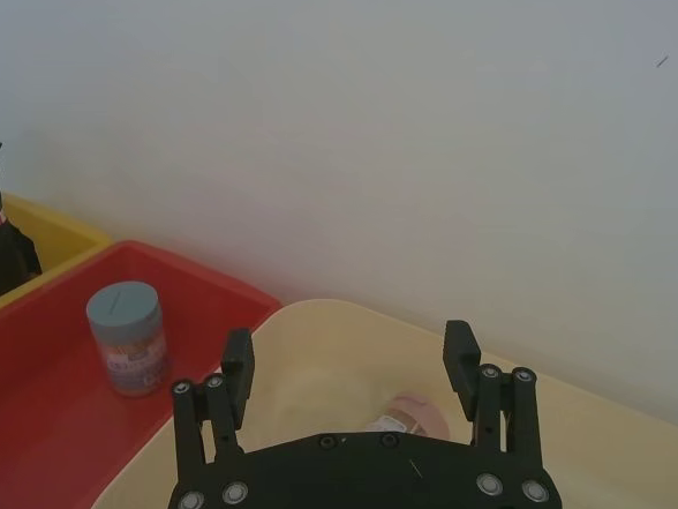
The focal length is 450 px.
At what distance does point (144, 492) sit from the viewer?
23.7 centimetres

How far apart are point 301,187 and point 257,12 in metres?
0.125

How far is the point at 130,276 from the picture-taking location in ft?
1.375

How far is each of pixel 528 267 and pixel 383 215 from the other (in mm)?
105

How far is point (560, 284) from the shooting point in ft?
1.000

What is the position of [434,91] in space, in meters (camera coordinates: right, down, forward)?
(0.058, -0.100, 0.277)

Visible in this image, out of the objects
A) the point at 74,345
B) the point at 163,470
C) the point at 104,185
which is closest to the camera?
the point at 163,470

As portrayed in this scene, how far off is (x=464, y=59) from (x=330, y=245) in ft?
0.543

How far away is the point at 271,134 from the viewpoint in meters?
0.341

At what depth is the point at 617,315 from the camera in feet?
0.983

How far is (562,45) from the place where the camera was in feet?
0.812

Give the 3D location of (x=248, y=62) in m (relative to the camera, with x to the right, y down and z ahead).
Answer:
(-0.065, -0.138, 0.322)

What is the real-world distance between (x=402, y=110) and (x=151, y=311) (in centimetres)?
22.1

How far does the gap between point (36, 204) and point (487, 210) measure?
43.0 centimetres

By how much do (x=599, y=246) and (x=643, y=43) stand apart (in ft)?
0.379

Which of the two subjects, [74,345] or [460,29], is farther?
[74,345]

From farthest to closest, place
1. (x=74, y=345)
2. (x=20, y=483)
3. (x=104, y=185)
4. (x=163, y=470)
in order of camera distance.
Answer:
(x=104, y=185) → (x=74, y=345) → (x=20, y=483) → (x=163, y=470)

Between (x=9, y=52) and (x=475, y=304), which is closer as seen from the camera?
(x=475, y=304)

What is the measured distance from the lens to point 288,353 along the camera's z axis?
36.6 centimetres

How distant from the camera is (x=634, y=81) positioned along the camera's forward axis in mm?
242

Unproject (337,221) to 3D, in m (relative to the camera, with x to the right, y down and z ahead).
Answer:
(-0.002, -0.026, 0.349)

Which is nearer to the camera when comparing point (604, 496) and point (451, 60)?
point (451, 60)

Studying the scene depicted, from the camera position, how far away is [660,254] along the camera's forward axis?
0.273 metres
